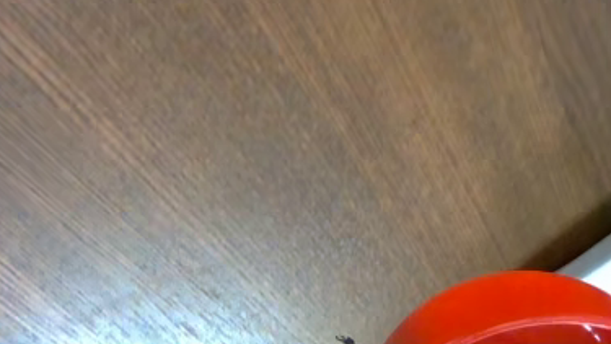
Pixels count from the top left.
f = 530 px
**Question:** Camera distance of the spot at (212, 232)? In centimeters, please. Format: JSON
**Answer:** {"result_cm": 21.9}

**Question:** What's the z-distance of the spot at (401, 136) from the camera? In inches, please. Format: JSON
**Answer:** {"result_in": 8.8}

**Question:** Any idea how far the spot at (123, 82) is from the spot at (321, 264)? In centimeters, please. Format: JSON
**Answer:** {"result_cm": 11.0}

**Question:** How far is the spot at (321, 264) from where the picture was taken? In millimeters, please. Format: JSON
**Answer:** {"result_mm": 238}

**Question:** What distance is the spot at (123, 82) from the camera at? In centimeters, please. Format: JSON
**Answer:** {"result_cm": 19.0}

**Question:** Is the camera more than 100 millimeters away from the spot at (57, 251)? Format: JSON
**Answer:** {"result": true}

